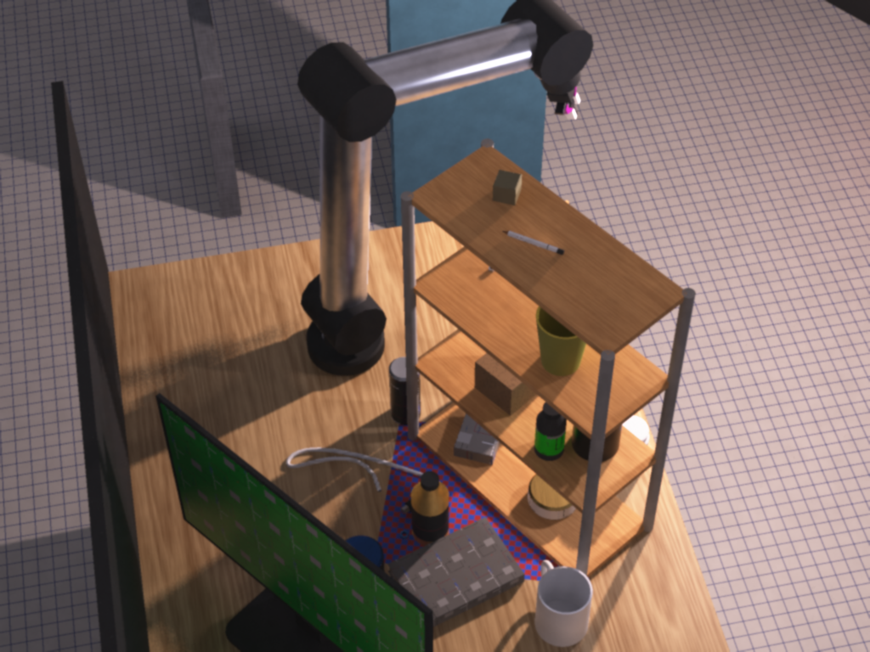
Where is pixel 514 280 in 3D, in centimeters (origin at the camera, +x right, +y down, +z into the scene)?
(11.0, -6.3, 228.0)

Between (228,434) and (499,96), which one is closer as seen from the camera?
(228,434)

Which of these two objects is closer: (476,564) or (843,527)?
(476,564)

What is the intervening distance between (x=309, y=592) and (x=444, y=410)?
53.1 cm

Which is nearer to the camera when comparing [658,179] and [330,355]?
[330,355]

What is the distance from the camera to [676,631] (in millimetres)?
2603

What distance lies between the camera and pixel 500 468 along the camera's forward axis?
278.8cm

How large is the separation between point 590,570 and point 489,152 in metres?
0.709

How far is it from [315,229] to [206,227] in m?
0.287

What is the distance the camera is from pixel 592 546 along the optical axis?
2.689m

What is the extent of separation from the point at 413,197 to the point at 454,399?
1.322 ft

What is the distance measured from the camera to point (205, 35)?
404.0 cm

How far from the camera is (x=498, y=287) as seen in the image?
252.9 cm

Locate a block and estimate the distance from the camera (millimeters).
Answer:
[506,187], 2346 millimeters

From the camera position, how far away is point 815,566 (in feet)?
11.959

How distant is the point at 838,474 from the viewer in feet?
12.465

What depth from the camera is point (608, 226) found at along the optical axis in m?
4.297

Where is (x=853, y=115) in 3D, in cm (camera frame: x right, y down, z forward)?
(115.7, -58.4, 455.8)
